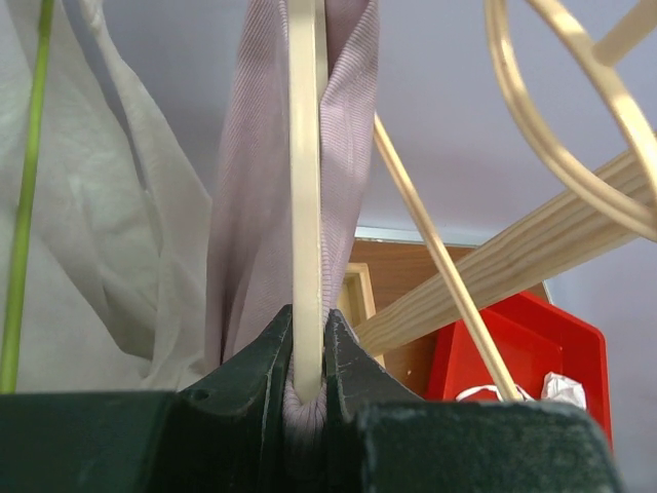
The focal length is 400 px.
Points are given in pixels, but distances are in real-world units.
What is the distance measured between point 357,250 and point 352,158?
1.785 feet

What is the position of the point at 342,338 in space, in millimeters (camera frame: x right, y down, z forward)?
(2, 24, 108)

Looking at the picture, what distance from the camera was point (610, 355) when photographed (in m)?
0.732

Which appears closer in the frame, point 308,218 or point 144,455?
point 144,455

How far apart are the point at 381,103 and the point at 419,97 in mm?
45

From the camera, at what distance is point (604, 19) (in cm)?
40.6

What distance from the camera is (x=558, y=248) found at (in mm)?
270

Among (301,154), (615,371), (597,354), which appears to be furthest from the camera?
(615,371)

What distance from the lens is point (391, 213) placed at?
2.269ft

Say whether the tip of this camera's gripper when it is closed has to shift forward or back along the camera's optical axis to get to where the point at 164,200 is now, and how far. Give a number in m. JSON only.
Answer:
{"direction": "forward", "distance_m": 0.173}

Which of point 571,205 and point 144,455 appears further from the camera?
point 571,205

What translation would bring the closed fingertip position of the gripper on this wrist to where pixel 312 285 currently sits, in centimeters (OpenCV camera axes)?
(0.2, -1.5, -4.3)

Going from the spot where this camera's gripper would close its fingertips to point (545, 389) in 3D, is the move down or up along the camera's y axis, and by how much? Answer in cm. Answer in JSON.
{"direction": "down", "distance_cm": 20.7}

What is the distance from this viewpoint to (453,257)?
29.39 inches

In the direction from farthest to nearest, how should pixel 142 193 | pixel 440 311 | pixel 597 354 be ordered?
pixel 597 354 → pixel 440 311 → pixel 142 193

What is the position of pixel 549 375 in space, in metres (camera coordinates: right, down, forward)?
(0.366, 0.214, 0.676)

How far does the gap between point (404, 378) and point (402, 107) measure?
38.3 cm

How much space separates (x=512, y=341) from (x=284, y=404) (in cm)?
69.3

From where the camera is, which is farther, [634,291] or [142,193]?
[634,291]

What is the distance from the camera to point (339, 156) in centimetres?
12.6

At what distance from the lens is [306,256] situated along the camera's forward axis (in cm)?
10.5

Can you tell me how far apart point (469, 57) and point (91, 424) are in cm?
47.8

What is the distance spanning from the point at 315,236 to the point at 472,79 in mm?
428

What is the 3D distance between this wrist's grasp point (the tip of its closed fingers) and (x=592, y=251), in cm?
20.5

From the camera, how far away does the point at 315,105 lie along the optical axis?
104mm

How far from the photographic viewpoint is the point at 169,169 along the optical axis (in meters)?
0.317

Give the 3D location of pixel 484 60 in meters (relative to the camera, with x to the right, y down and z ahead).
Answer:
(0.161, -0.205, 0.428)
